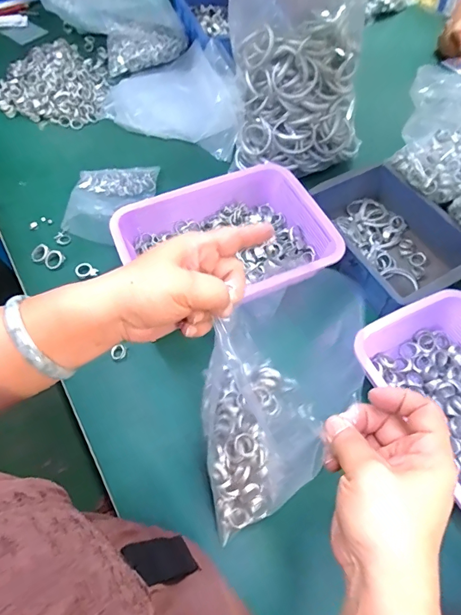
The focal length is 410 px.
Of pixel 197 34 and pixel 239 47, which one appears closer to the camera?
pixel 239 47

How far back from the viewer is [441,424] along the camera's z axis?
9.78 inches

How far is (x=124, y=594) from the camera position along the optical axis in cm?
19.0

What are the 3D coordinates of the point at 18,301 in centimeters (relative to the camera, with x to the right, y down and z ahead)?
(-14.6, -0.4, 28.1)

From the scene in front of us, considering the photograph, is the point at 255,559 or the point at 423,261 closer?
the point at 255,559

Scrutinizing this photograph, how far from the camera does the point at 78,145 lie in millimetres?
792

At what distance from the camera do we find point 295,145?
0.693 m

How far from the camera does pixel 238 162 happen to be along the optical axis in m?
0.751

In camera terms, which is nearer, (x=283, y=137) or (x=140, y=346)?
(x=140, y=346)

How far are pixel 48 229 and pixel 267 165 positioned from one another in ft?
1.272

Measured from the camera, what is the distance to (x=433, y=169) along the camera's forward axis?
651 mm

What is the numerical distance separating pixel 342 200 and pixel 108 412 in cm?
51.1

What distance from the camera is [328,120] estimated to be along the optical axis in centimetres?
66.4

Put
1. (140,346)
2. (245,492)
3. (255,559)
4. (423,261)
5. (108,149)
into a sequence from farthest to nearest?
1. (108,149)
2. (423,261)
3. (140,346)
4. (255,559)
5. (245,492)

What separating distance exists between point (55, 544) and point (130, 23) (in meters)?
1.081

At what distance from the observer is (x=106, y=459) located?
1.800ft

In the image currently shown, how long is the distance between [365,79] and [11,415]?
1023 millimetres

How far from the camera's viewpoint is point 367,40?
1.007m

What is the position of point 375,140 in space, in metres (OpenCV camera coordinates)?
(0.339, -0.389, 0.946)

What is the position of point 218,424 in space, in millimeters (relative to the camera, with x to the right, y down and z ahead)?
(-14, 134, 462)

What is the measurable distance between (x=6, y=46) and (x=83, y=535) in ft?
3.998

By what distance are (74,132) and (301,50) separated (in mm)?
478

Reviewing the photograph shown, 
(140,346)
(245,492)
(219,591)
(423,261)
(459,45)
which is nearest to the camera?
(219,591)
